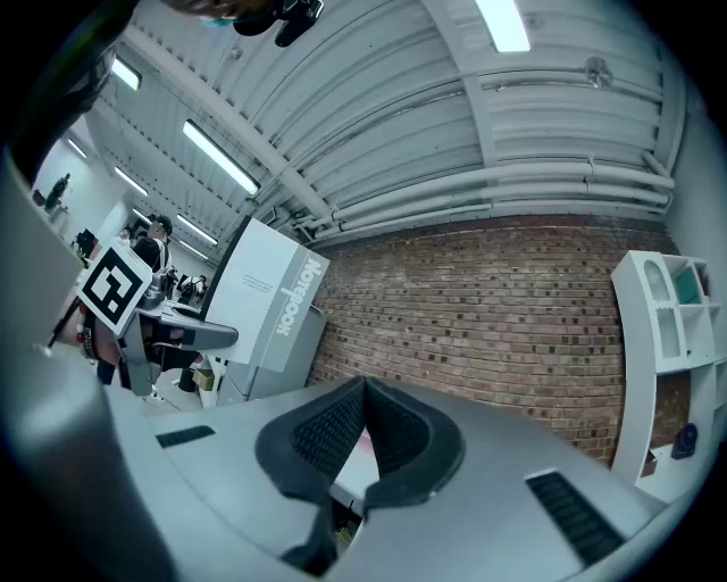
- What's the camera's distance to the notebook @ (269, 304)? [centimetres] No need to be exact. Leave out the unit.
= 22
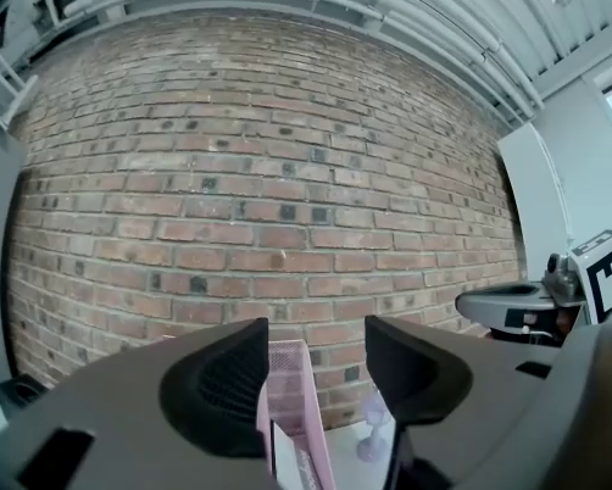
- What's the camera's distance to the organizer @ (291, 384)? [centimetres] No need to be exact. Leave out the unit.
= 39
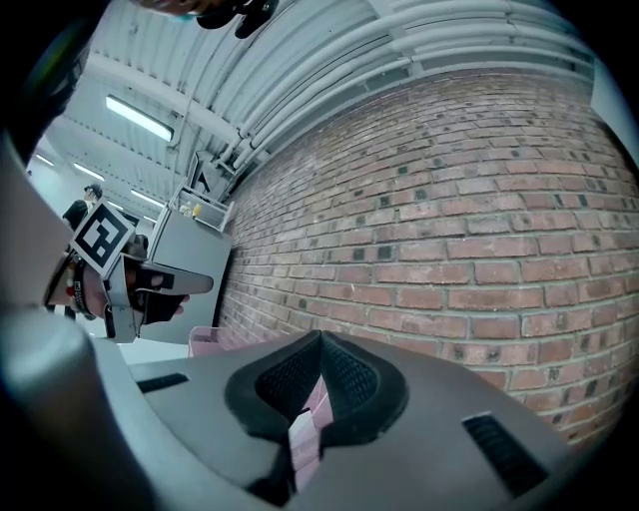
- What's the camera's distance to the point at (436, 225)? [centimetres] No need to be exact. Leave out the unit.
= 33
